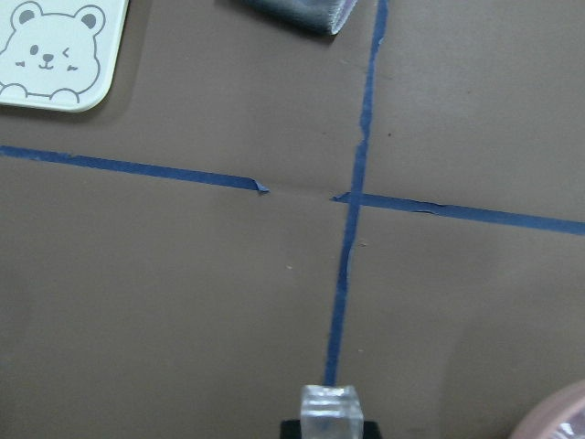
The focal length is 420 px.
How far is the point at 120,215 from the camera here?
14.83 inches

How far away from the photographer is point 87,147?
1.278 ft

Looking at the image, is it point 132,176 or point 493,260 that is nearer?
point 493,260

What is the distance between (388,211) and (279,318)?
125mm

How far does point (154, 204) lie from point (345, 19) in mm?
233

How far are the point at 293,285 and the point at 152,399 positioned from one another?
0.15 metres

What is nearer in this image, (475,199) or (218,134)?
(475,199)

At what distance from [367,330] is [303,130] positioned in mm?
175

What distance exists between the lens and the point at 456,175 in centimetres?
34.4

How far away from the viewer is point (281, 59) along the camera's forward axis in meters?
0.38

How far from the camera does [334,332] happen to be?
1.115 feet

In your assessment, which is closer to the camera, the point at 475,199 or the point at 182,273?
the point at 475,199

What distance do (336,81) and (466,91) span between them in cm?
10.9

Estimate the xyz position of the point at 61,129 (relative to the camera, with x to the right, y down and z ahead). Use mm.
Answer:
(-217, -83, 395)

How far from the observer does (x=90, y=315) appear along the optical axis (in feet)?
1.21

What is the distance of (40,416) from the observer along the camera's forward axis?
36.1 cm

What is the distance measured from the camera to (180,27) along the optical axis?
0.39 m

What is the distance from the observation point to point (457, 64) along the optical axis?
35.6 centimetres

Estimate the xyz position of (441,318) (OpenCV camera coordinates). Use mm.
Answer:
(116, 79, 331)

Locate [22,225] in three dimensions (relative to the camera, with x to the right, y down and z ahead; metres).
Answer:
(-0.249, 0.007, 0.387)

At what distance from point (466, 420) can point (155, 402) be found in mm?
247
